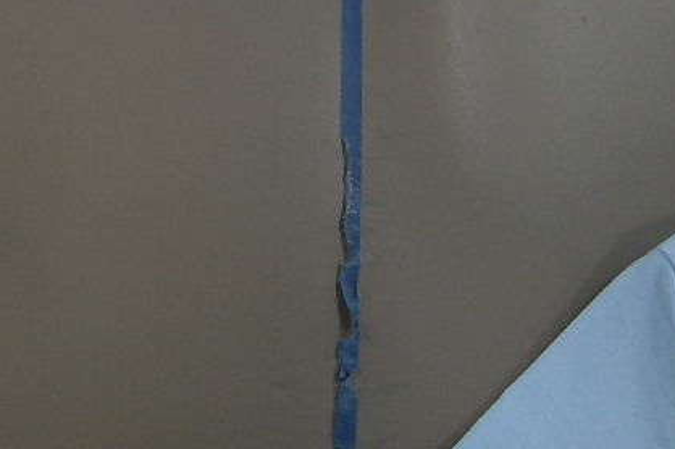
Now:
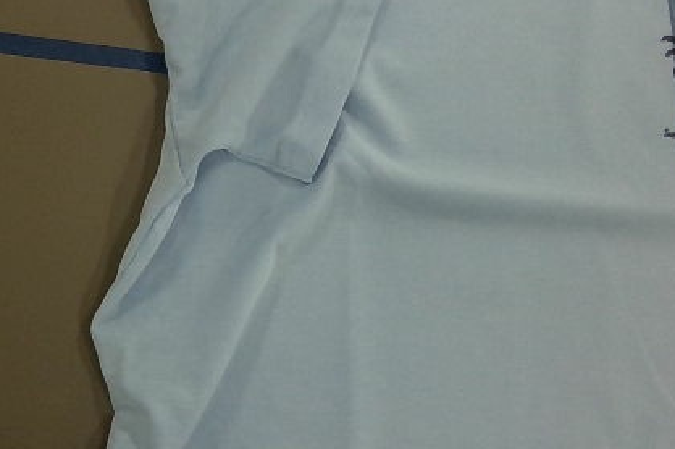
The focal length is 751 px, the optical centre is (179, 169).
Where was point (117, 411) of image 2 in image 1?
out of view
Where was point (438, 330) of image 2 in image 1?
out of view
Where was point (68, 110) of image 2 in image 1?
out of view
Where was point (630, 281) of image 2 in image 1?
out of view
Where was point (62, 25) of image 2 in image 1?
out of view
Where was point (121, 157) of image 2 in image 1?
out of view
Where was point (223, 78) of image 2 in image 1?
out of view
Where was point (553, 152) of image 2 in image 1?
out of view
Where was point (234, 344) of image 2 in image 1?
out of view
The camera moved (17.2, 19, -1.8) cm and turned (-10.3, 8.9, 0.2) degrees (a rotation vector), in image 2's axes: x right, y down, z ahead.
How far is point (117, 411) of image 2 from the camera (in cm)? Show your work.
Same point in image 1: out of view, so can't triangulate
Estimated depth ~ 32.4 cm
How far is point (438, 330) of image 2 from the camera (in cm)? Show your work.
Same point in image 1: out of view, so can't triangulate
Estimated depth ~ 36.8 cm
